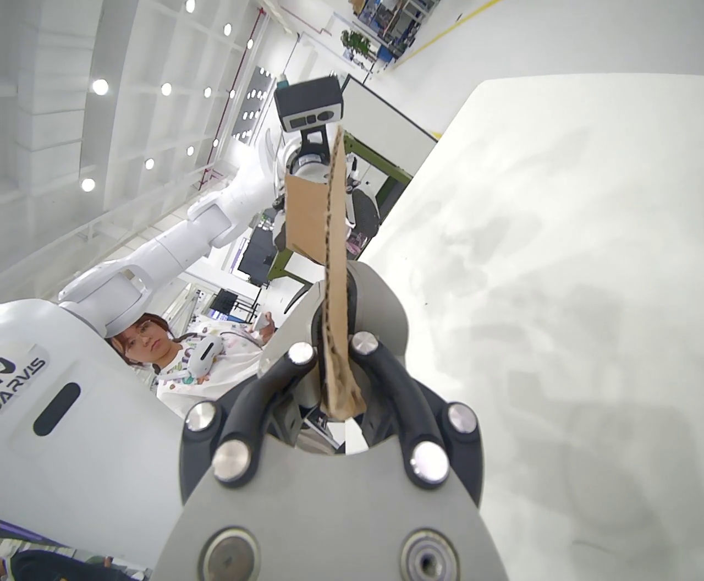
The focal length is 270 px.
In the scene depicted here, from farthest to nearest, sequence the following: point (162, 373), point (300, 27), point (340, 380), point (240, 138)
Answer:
point (240, 138) > point (300, 27) > point (162, 373) > point (340, 380)

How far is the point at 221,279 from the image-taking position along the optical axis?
16.419 ft

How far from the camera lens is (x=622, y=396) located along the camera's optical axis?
15.8cm

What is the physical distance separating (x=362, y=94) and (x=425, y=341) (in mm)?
1573

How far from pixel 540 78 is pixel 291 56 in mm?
6985

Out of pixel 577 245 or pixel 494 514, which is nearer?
pixel 494 514

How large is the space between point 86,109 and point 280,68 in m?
3.90

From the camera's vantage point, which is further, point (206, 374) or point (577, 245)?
point (206, 374)

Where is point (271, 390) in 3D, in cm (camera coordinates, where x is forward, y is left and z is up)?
(7.3, 2.1, -3.2)

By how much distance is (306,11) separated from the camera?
15.946ft

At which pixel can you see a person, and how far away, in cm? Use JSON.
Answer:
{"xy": [181, 351], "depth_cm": 91.2}

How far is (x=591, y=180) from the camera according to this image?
236mm

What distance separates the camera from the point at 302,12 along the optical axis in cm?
492.4

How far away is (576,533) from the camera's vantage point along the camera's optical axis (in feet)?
0.48

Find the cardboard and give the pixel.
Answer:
(321,232)

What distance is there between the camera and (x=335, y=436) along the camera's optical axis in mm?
976

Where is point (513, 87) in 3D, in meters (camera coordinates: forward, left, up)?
(0.397, -0.270, 0.302)

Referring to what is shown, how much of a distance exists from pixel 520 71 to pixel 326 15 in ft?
17.30

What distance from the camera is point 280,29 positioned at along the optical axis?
5.30 metres
